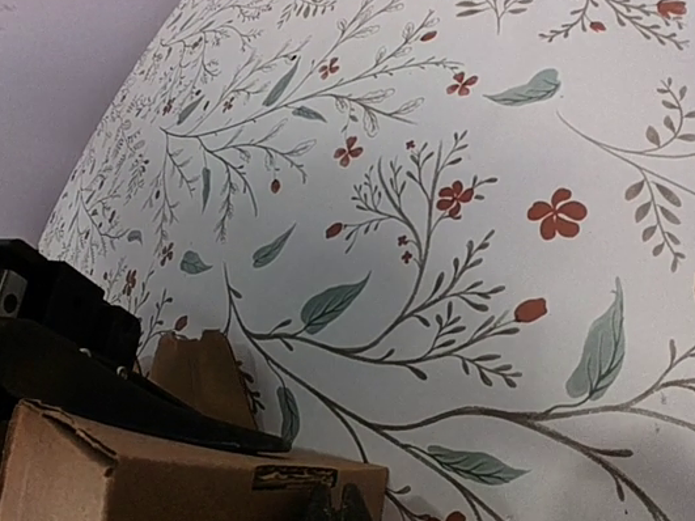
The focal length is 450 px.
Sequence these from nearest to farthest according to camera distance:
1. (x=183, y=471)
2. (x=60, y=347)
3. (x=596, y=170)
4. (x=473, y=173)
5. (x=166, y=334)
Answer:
(x=183, y=471) < (x=60, y=347) < (x=596, y=170) < (x=473, y=173) < (x=166, y=334)

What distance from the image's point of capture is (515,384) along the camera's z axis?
0.366 ft

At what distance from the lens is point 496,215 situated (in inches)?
5.21

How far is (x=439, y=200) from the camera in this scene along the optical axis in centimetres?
14.7

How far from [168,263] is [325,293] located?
0.127 meters

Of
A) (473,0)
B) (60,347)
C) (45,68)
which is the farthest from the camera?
(45,68)

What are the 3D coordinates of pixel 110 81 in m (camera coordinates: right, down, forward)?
(-0.325, -0.250, 0.524)

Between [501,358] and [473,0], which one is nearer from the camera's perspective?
[501,358]

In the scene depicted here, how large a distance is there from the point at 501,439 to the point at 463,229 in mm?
65

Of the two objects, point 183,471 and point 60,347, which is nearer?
point 183,471

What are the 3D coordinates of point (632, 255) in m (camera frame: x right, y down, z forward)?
(0.076, -0.002, 0.103)

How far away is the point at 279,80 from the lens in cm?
24.2

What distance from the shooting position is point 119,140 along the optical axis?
0.405m

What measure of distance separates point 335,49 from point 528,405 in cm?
19.4

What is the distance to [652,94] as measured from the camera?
11.0 centimetres

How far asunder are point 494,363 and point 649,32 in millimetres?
124

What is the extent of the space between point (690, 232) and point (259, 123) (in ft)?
0.687

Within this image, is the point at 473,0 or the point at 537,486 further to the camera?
the point at 473,0

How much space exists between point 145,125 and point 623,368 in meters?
0.398

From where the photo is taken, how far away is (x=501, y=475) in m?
0.104

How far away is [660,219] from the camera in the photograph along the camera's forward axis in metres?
0.100

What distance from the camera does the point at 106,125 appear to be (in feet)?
1.547

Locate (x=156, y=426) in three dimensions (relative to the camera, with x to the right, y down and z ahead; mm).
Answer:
(-46, 40, 96)
